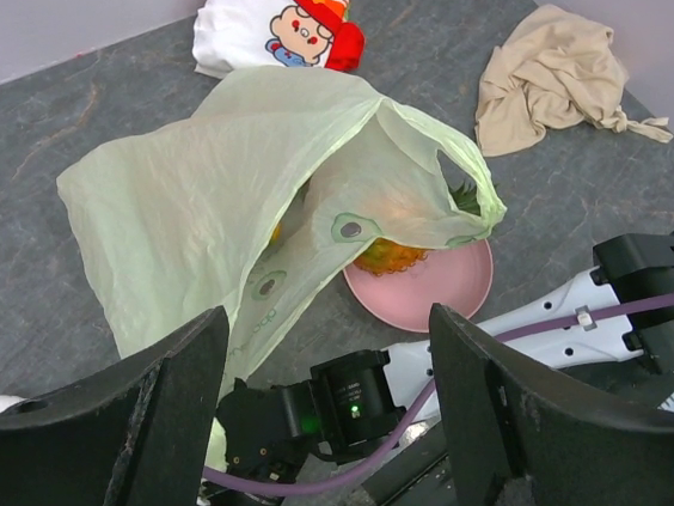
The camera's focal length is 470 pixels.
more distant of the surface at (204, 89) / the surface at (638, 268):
the surface at (204, 89)
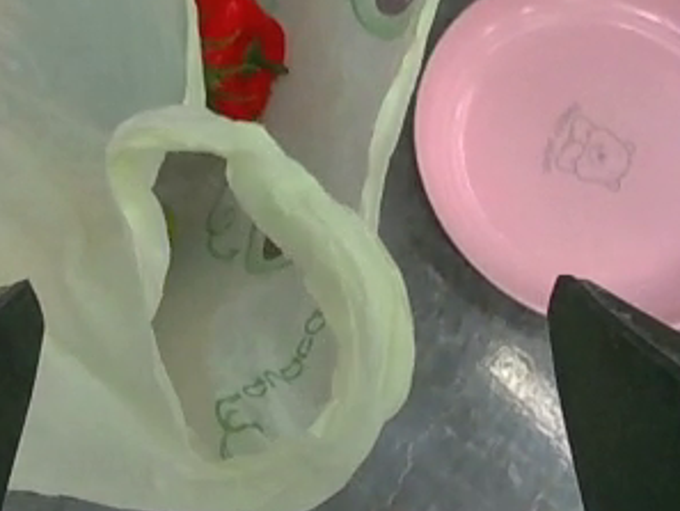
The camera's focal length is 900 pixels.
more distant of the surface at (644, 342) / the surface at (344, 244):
the surface at (344, 244)
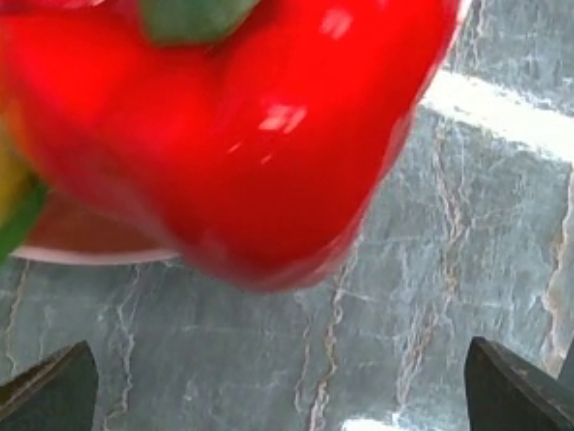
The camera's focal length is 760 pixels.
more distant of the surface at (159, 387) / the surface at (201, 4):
the surface at (159, 387)
